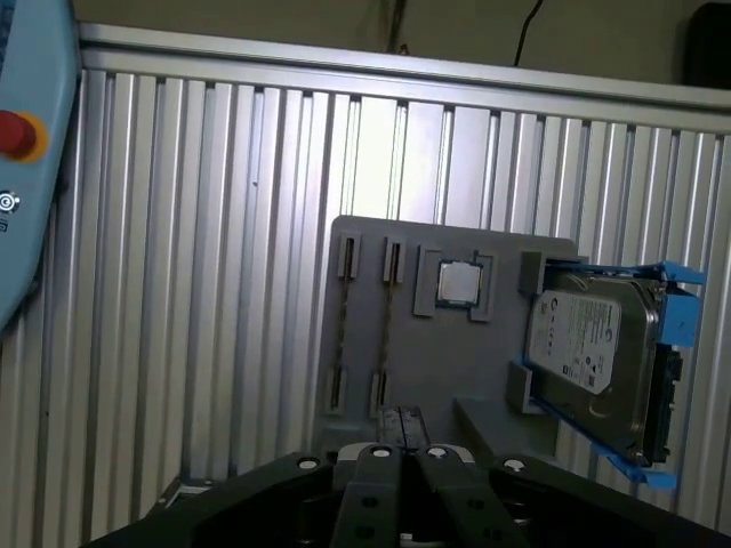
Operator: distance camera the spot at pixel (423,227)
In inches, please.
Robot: 14.7 inches
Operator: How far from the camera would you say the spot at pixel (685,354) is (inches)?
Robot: 15.6 inches
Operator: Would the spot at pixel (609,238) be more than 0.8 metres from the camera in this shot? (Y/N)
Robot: N
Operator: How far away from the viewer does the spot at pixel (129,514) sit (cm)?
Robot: 38.3 centimetres
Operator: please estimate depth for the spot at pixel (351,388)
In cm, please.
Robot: 37.6 centimetres
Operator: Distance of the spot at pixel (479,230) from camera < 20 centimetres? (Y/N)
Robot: N
